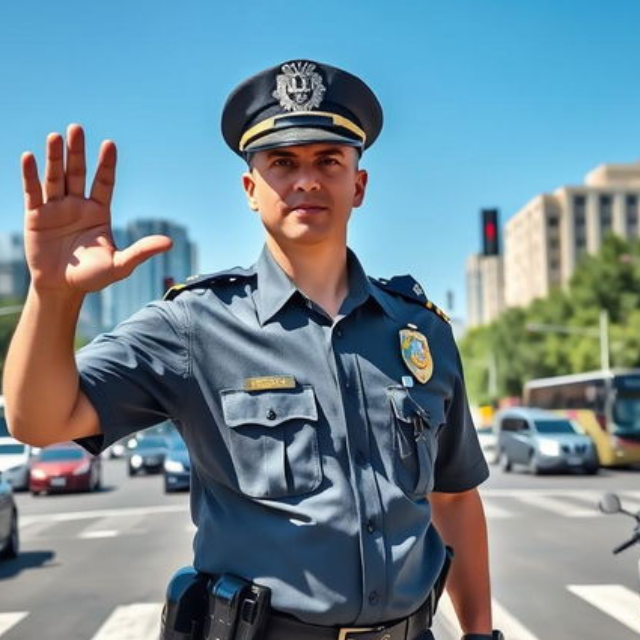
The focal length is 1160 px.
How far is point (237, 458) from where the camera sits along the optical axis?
7.34 ft

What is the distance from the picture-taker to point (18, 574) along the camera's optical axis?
41.1 ft

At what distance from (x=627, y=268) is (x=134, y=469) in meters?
40.1

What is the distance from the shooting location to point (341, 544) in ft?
7.09

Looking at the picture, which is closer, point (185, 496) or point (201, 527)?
point (201, 527)

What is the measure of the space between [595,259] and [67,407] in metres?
71.9

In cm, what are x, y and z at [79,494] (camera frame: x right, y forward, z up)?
(-572, 2764, -415)

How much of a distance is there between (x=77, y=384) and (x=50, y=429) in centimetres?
9

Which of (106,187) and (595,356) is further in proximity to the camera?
(595,356)

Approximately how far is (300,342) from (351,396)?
0.15 m

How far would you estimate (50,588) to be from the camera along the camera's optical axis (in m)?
11.3

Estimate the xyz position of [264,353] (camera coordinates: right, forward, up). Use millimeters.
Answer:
(-111, 2325, -67)

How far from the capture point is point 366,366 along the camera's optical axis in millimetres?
2371

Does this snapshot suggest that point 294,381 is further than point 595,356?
No

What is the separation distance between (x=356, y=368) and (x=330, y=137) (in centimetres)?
47

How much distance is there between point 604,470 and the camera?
32941mm

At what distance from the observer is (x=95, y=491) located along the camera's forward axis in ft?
94.1

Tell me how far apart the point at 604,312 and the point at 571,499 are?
4424 centimetres

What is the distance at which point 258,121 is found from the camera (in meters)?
2.48

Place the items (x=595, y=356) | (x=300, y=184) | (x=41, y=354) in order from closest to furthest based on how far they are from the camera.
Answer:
(x=41, y=354)
(x=300, y=184)
(x=595, y=356)

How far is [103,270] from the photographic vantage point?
79.1 inches

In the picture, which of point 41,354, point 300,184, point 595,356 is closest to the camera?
point 41,354

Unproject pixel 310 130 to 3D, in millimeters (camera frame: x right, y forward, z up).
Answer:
(-18, 2405, 390)
